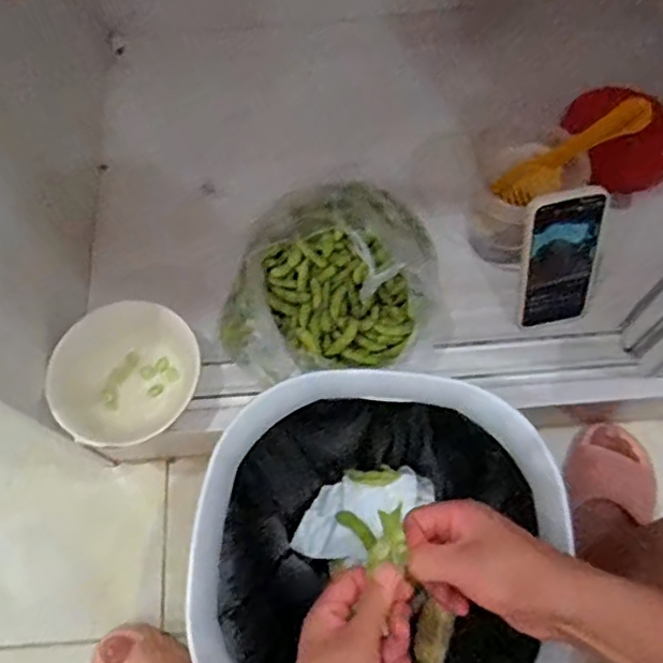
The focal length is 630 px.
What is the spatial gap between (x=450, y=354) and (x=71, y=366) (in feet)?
1.306

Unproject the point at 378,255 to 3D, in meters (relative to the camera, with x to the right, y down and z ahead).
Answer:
(0.050, -0.081, 0.669)

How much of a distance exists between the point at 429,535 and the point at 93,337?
0.405 metres

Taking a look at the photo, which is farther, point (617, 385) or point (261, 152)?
point (261, 152)

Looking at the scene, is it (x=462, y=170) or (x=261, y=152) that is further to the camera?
(x=261, y=152)

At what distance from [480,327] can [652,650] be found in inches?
16.40

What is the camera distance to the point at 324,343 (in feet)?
2.220

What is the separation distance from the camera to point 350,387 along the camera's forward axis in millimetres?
505

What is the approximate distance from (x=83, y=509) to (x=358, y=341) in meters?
0.403

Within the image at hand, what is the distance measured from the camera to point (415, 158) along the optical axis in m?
0.755

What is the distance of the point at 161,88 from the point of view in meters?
0.841

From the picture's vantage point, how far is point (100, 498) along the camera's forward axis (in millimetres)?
773

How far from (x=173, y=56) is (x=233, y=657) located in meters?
0.721

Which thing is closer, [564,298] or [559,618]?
[559,618]

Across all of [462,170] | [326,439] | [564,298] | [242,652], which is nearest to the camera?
[242,652]

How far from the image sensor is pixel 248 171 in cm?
84.8

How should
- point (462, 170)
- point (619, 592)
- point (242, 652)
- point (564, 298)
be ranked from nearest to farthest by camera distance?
point (619, 592) → point (242, 652) → point (564, 298) → point (462, 170)

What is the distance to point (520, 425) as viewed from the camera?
1.569 ft

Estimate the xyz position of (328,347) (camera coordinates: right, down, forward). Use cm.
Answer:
(-0.3, 1.7, 66.7)

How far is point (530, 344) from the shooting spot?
27.24 inches

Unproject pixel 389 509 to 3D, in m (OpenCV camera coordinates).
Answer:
(0.058, 0.175, 0.619)

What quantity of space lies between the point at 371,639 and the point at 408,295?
0.365m

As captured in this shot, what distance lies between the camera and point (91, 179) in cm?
74.8
